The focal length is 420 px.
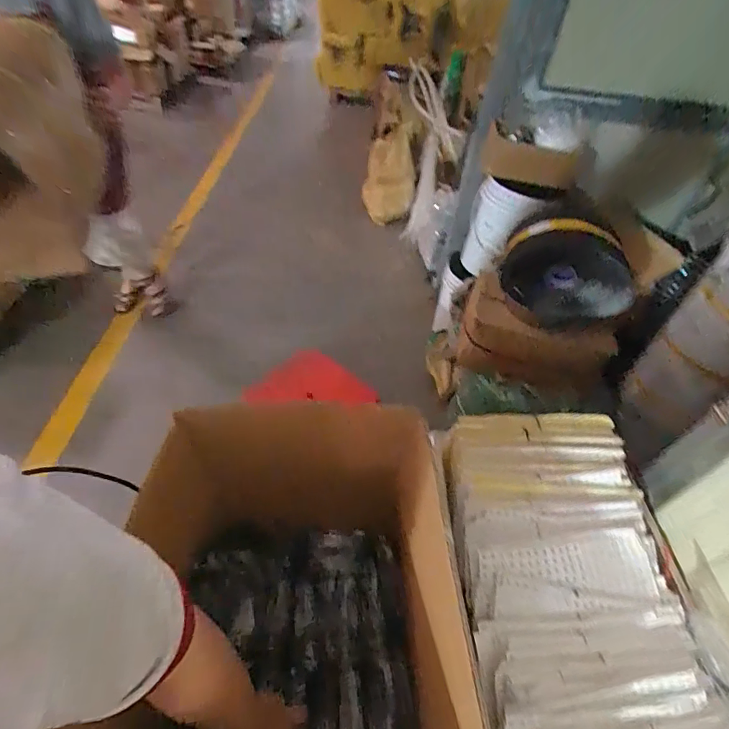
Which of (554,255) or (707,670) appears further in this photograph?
(554,255)

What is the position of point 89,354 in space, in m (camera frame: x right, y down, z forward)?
(-1.350, -0.048, 2.074)

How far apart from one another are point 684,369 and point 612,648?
1.190 metres

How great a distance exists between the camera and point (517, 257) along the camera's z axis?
3.886ft

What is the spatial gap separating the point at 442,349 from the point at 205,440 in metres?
1.348

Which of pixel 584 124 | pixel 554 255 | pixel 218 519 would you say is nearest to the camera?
pixel 218 519

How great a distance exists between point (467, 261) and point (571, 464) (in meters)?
1.421

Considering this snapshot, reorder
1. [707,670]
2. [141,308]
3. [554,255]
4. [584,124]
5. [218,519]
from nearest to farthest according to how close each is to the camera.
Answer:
[707,670] < [218,519] < [554,255] < [584,124] < [141,308]

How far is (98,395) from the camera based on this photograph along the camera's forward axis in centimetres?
215.8

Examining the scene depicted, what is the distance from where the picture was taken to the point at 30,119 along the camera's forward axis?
107.3 centimetres

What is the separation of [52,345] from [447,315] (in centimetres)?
186.0

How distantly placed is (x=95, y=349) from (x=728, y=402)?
7.731ft

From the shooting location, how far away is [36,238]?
1192mm

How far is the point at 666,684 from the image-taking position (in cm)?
46.4

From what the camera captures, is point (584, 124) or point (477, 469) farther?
point (584, 124)

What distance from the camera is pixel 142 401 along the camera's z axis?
229.5cm

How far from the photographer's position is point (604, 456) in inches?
25.58

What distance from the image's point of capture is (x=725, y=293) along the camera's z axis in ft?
4.088

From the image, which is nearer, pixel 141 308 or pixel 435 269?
pixel 141 308

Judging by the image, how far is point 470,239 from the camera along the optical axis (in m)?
1.815

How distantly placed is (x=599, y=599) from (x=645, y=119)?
5.097 ft

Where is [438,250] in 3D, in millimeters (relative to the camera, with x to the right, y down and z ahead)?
(392, -606, 2247)

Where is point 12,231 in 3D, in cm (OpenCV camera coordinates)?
(-95.2, -35.9, 114.3)
